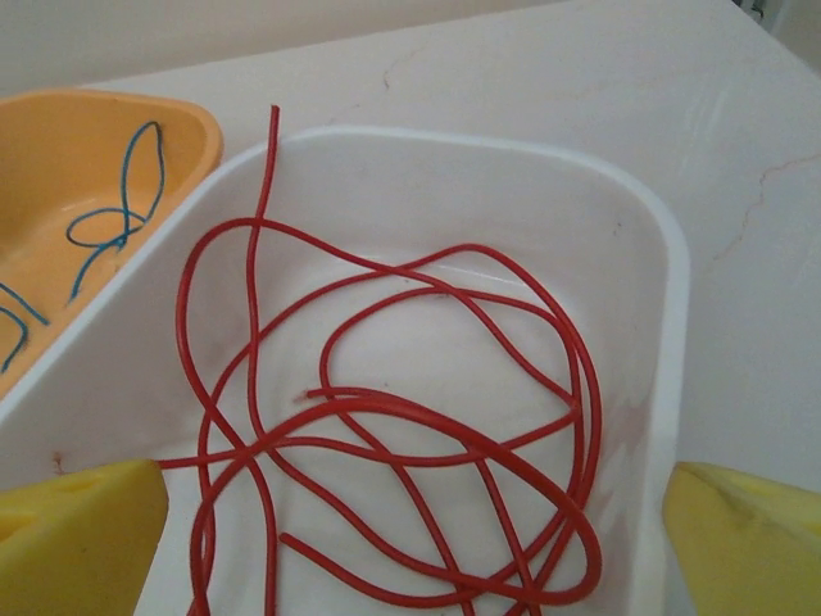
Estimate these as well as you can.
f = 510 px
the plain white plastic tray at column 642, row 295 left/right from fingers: right: 7 cm
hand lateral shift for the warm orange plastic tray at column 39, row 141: left: 19 cm
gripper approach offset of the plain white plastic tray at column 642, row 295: 7 cm
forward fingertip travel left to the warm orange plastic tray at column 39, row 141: 20 cm
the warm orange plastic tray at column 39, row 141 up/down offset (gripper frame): up: 3 cm
